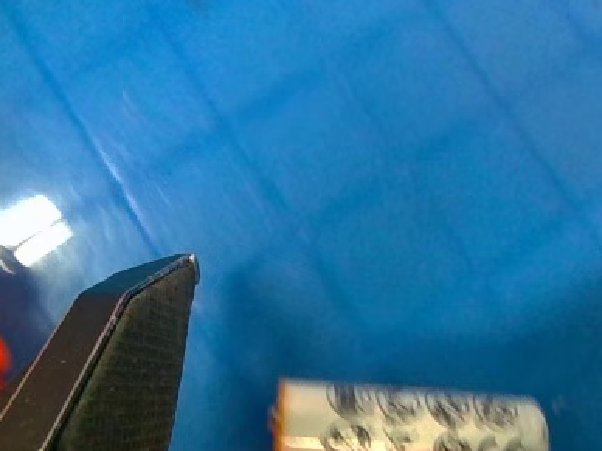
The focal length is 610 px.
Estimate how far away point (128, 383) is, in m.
0.074
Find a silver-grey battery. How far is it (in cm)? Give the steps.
Pixel: (413, 425)
Opposite edges: (274, 422), (548, 440)
Apparent size = sqrt((548 - 274)^2 + (440 - 422)^2) = 275 px
True size: about 4.9 cm
Depth = focal length * true size / apparent size = 610 * 4.9 / 275 = 10.9 cm
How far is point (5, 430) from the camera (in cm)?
6.0
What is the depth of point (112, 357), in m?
0.070
